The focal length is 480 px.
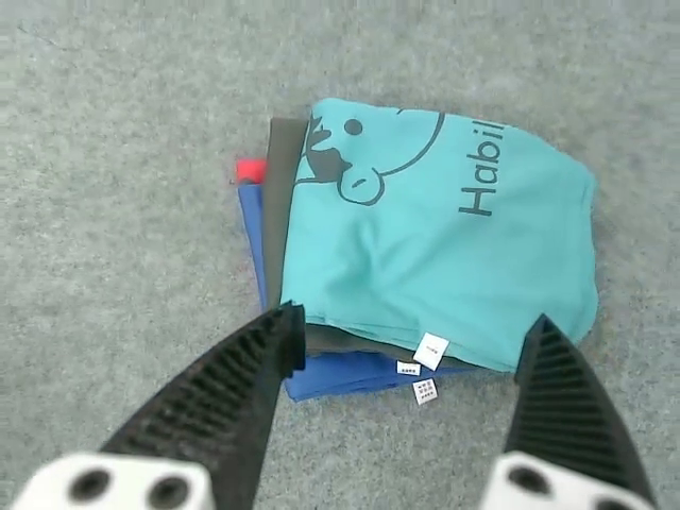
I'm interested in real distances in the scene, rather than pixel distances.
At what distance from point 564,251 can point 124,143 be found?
0.954ft

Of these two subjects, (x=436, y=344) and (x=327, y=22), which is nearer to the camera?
(x=436, y=344)

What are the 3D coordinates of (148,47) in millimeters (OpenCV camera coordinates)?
(-133, -145, 345)

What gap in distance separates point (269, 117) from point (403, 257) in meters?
0.149

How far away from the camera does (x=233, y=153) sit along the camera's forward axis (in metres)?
0.335

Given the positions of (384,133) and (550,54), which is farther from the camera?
(550,54)

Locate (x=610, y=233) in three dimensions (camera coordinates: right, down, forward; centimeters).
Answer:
(19.0, -1.2, 33.4)

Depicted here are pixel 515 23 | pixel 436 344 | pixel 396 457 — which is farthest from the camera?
pixel 515 23

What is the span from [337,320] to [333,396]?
0.274ft

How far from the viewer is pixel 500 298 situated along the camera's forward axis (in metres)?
0.261

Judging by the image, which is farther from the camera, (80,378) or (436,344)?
(80,378)

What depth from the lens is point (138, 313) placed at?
0.318 m

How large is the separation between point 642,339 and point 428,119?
20.8cm

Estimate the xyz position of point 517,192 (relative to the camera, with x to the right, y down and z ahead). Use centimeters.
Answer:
(10.2, -3.2, 26.9)

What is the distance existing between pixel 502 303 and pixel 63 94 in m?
0.322

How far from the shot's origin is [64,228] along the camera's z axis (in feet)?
1.066

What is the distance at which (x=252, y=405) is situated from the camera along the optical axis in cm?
9.5

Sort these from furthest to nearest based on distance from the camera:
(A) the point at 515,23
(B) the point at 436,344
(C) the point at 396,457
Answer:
(A) the point at 515,23, (C) the point at 396,457, (B) the point at 436,344

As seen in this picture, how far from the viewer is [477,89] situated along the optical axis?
0.346 m

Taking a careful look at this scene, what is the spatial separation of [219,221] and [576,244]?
0.222 m

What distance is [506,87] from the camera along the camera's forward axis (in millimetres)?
347

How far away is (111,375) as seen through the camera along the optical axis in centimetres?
31.1

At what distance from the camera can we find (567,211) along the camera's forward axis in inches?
10.89
